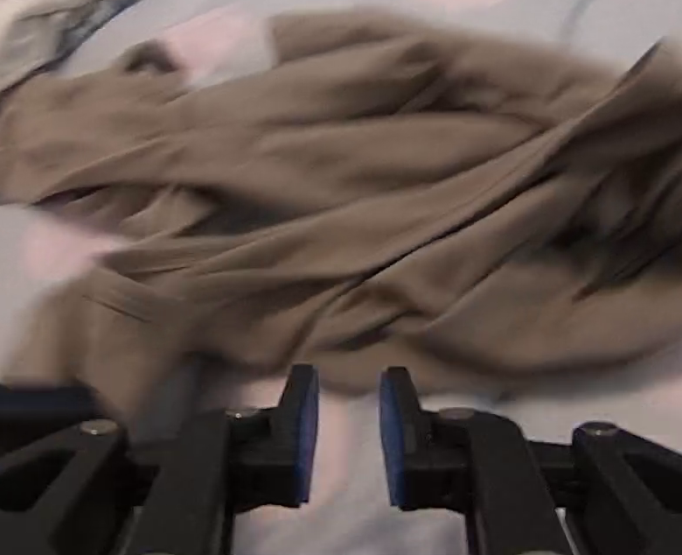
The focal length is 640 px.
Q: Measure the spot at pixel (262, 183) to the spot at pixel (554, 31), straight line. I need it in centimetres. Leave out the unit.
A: 18.5
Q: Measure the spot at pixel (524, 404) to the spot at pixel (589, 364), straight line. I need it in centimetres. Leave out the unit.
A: 3.0
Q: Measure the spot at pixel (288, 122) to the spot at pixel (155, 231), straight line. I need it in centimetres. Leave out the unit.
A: 7.8
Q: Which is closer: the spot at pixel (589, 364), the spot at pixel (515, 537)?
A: spot at pixel (515, 537)
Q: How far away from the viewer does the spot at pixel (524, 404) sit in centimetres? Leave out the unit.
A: 23.4
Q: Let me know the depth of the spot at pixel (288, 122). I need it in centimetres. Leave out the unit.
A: 29.3
